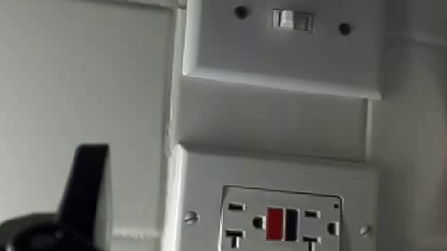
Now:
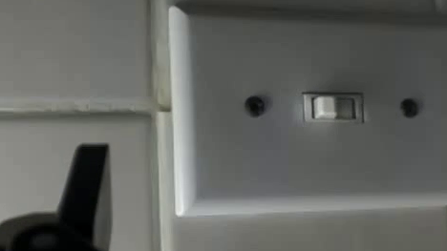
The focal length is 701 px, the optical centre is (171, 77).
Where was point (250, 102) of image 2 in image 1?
[238, 9]
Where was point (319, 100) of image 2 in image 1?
[283, 13]
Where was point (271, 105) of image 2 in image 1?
[252, 13]
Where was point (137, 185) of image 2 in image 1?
[159, 53]
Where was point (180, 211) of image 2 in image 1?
[185, 72]
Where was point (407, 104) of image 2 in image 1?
[343, 26]
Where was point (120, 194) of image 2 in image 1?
[148, 57]
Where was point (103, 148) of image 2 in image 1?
on the gripper
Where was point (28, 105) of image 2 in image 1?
out of view
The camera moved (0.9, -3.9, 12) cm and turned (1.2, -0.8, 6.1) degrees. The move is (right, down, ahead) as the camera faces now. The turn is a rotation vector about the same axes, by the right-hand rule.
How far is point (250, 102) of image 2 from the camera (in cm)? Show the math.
In image 1: (238, 9)
Lens distortion: small
Corrected for the turn = (238, 9) rotated by (-1.2, 0.8, -6.1) degrees = (241, 16)
Disparity in y = 16 - 102 = -86 px
Pixels from centre = 16 - 77 = -61 px
Depth = (focal length × move down - pixels from centre × move ahead) / disparity = (701 × (-3.9) - (-61) × 12) / (-86) = (-2733.9 - (-732)) / (-86) = -2001.9 / (-86) = 23.3 cm
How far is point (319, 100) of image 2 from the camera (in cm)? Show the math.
In image 1: (283, 13)
Lens distortion: small
Corrected for the turn = (283, 13) rotated by (-1.2, 0.8, -6.1) degrees = (286, 16)
Disparity in y = 16 - 100 = -84 px
Pixels from centre = 16 - 77 = -61 px
Depth = (focal length × move down - pixels from centre × move ahead) / disparity = (701 × (-3.9) - (-61) × 12) / (-84) = (-2733.9 - (-732)) / (-84) = -2001.9 / (-84) = 23.8 cm
